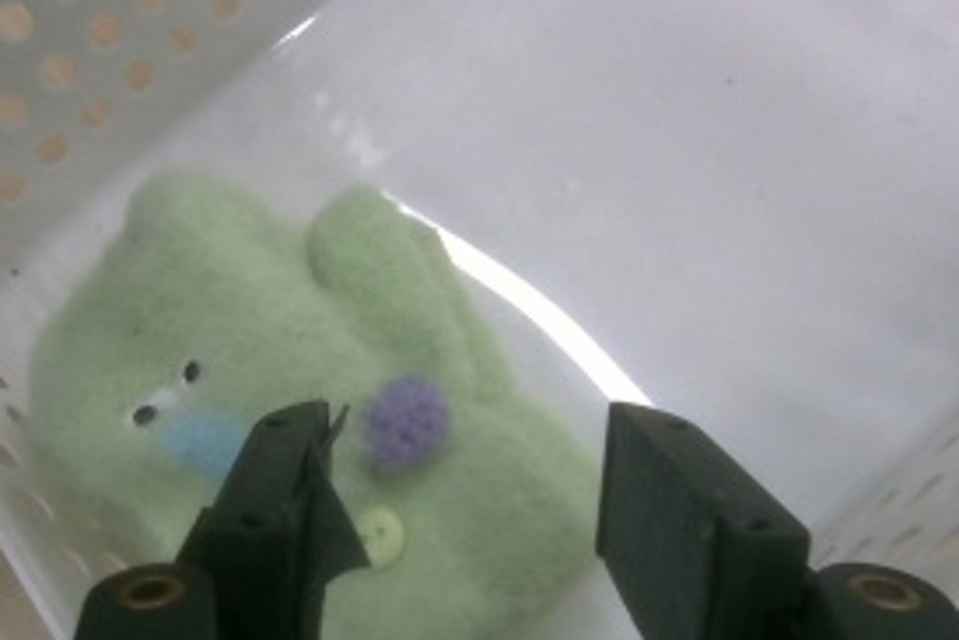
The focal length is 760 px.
> To put a marker next to the purple pom-pom on the side nearest the face mitten, should it go on the right or left of the purple pom-pom in the photo?
Left
> If this photo were flipped left to right, would the purple pom-pom appear to the right or left of the face mitten?
Left
> Would a line sliding down from the top of the photo reach the purple pom-pom before the face mitten?
No
